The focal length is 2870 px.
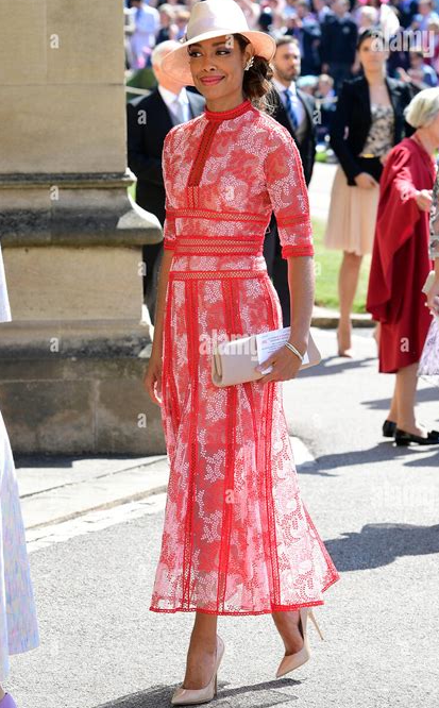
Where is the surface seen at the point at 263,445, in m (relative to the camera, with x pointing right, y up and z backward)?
(0.13, -0.27, -8.54)

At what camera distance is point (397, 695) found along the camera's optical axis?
27.6 feet

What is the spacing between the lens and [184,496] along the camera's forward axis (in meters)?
8.46

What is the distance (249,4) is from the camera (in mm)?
33364

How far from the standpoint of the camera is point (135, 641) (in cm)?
941

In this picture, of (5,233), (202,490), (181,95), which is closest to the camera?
(202,490)

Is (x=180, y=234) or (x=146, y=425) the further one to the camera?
(x=146, y=425)

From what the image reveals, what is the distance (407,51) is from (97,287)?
2977 cm

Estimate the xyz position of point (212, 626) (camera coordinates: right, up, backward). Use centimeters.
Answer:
(-2, -80, -845)

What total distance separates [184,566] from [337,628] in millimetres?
1379

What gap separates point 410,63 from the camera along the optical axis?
144 feet

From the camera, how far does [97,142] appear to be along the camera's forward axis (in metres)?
14.2

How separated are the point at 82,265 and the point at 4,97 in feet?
3.02

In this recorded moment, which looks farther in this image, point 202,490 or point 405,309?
point 405,309

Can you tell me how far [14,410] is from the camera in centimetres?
1418

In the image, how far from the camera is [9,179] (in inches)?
557

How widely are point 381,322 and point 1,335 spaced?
252cm

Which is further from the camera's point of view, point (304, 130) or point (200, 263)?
point (304, 130)

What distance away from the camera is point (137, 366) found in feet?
46.6

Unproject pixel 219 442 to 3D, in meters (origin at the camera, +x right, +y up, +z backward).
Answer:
(0.00, -0.26, -8.44)

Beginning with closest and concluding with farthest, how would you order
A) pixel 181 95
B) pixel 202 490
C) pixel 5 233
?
pixel 202 490 → pixel 5 233 → pixel 181 95

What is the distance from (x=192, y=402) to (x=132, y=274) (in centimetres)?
590

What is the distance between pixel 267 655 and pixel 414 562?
2.09 m
